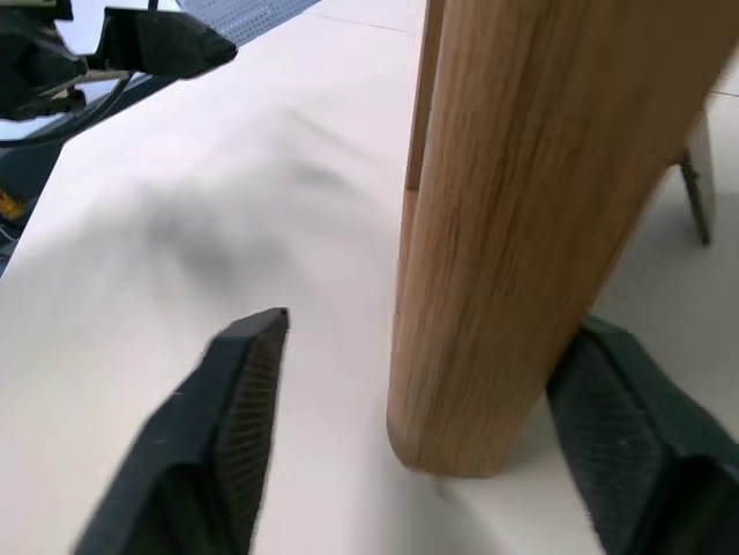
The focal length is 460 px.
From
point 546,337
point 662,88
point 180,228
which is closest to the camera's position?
point 662,88

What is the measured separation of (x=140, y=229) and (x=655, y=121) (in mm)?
310

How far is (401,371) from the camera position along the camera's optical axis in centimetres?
10.2

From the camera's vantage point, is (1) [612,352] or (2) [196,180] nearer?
(1) [612,352]

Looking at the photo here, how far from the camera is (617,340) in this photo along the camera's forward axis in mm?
72

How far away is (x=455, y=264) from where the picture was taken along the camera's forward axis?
0.071 m

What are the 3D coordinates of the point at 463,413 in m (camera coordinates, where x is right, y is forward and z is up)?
(0.021, 0.095, -0.028)

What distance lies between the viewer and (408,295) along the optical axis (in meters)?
0.086

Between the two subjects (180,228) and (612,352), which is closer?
(612,352)

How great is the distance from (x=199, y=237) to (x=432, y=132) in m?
0.231

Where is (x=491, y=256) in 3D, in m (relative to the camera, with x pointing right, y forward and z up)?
(0.019, 0.067, 0.003)

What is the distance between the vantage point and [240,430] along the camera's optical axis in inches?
2.62

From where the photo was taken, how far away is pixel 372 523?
0.392 ft

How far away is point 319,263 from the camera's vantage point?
0.217 meters

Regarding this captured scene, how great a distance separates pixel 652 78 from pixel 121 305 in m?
0.256

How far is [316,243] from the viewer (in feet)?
0.751

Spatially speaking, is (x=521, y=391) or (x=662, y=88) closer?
(x=662, y=88)

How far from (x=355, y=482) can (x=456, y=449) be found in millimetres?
35

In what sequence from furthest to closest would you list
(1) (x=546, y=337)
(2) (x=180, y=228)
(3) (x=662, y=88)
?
(2) (x=180, y=228), (1) (x=546, y=337), (3) (x=662, y=88)

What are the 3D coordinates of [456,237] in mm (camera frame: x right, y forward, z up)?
(14, 68, 6)

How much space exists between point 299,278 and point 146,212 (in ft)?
0.556

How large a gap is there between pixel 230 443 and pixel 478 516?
0.257ft

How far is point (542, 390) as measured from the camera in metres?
0.087
